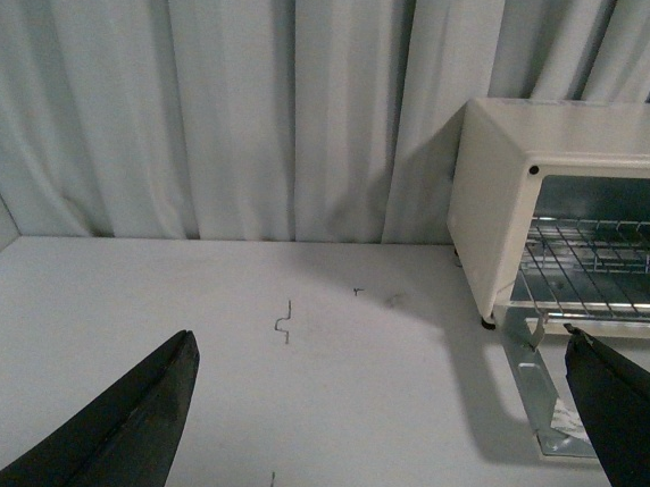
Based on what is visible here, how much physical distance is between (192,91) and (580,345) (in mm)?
495

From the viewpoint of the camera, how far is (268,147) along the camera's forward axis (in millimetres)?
547

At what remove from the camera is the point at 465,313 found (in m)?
0.506

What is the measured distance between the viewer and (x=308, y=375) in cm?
43.3

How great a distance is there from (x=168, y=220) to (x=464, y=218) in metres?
0.379

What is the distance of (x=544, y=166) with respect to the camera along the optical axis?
0.362m

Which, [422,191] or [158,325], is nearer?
[158,325]

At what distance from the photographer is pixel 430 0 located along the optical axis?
0.449 meters

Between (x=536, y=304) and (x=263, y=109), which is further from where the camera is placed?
(x=263, y=109)

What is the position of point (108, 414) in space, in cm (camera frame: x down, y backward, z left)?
(2.7, -7.2, 3.4)

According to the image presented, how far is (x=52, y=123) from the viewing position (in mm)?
534

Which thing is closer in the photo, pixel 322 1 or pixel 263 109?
pixel 322 1

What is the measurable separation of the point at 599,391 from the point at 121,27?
0.527 meters

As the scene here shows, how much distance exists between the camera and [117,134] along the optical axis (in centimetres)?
53.3

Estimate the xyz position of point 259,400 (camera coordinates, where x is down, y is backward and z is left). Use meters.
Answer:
(0.140, -0.406, 0.058)

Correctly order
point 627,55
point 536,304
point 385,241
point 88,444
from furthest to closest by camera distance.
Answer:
point 385,241, point 627,55, point 536,304, point 88,444

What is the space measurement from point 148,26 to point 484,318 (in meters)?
0.461

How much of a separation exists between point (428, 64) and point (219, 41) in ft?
0.733

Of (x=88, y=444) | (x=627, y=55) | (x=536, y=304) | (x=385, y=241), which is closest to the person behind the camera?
(x=88, y=444)

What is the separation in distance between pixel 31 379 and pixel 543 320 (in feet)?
1.558

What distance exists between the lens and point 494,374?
429mm

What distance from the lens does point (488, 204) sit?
1.456 feet

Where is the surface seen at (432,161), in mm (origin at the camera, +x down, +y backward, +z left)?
(-100, -553, -132)
